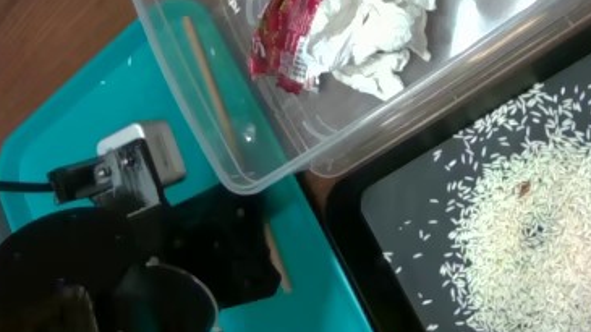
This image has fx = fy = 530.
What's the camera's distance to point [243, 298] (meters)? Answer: 0.336
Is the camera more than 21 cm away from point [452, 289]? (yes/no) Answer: yes
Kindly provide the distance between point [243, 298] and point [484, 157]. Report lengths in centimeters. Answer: 17.7
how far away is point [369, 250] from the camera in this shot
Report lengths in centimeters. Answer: 37.4
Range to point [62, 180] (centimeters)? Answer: 31.4
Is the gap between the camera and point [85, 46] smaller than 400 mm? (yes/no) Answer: no
